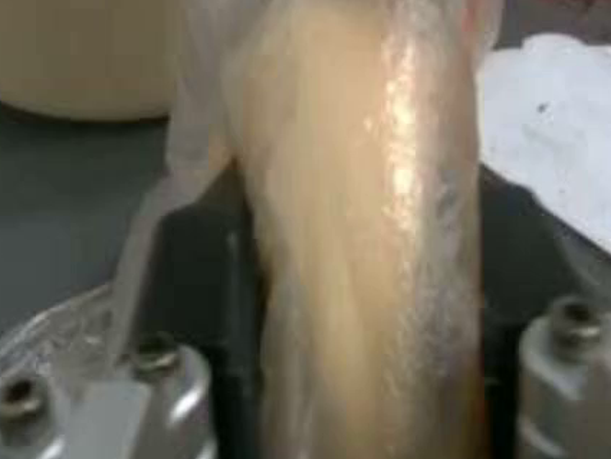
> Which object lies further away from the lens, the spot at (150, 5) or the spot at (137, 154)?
The spot at (137, 154)
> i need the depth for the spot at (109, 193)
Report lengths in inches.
Approx. 7.6 inches
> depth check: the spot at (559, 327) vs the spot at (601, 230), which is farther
The spot at (601, 230)
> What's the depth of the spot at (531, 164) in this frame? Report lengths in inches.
Approx. 6.6 inches
